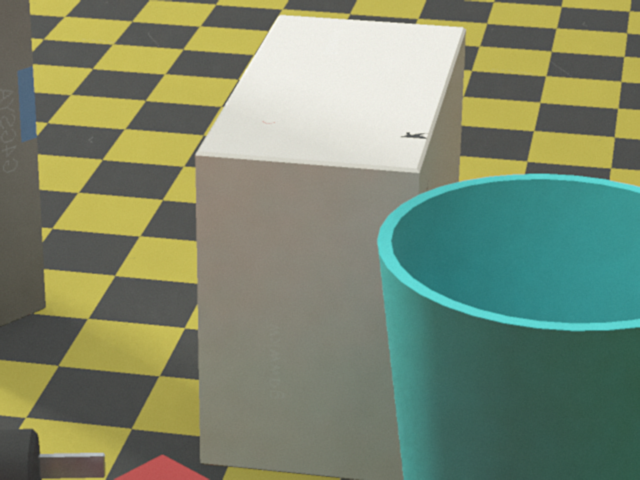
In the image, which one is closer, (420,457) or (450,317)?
(450,317)

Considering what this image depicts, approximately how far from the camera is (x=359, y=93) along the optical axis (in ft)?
1.72

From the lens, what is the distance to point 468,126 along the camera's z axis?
746 millimetres

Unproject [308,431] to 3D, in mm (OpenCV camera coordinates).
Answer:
(-3, 50, 513)

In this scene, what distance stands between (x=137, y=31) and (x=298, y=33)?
11.27 inches

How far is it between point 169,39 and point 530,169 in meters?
0.20

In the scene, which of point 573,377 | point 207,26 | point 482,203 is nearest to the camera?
point 573,377

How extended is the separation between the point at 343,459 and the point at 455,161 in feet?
0.35

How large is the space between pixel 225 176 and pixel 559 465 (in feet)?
0.41

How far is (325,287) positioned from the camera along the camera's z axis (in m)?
0.49

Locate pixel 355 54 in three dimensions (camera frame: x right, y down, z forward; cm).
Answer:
(1.0, -5.2, 55.0)

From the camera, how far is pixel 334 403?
508 mm

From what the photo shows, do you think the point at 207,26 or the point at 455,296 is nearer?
the point at 455,296

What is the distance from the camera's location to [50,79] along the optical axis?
0.79m

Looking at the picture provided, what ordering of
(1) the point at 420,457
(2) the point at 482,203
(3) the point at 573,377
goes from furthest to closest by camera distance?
(2) the point at 482,203, (1) the point at 420,457, (3) the point at 573,377

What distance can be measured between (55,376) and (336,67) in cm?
12.2

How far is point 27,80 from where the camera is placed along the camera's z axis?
57.0cm

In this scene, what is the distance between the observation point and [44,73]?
2.602 feet

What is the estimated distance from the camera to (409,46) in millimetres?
557

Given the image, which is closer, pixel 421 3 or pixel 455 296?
pixel 455 296

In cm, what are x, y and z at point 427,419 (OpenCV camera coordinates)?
(2.3, 3.9, 42.1)

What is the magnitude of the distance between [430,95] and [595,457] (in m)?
0.14

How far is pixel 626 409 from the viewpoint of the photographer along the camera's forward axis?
1.325 feet
